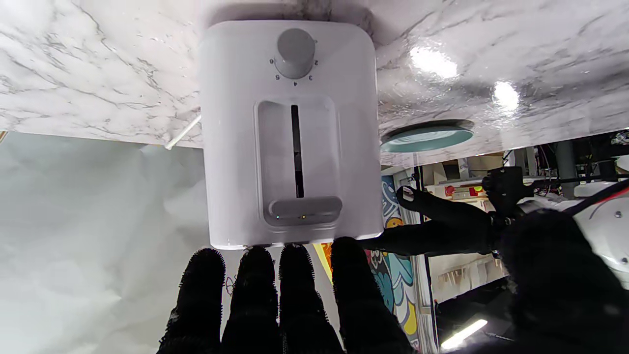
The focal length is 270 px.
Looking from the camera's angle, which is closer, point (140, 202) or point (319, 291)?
point (140, 202)

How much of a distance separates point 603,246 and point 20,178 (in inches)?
37.16

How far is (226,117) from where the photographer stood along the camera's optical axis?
0.569 feet

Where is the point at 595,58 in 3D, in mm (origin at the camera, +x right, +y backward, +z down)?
(318, -289, -134)

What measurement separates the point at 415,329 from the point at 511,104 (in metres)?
1.188

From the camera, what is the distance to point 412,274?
4.219 feet

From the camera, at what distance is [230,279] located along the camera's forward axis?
0.830 meters

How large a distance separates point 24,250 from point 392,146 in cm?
80.6

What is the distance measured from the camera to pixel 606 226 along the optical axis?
264 millimetres

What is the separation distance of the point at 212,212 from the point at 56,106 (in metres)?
0.305

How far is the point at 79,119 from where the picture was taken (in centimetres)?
37.0

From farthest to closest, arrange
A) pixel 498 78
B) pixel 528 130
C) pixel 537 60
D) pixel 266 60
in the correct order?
pixel 528 130, pixel 498 78, pixel 537 60, pixel 266 60

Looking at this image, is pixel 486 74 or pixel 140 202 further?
pixel 140 202

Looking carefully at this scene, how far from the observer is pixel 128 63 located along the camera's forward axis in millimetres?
248

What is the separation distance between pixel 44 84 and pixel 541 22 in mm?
473

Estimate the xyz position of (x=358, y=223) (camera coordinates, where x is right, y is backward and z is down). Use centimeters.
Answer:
(3.4, -18.1, 2.9)

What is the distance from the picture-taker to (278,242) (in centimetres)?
17.2

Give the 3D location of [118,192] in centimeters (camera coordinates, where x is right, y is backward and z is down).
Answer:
(-49.4, -69.8, 3.4)

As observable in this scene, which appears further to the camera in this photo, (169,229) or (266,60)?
(169,229)

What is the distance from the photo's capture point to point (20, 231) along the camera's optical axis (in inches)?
21.30

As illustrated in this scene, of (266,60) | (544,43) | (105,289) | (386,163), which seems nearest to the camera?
(266,60)

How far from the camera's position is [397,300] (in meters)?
1.220

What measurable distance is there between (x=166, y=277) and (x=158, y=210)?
0.632 ft
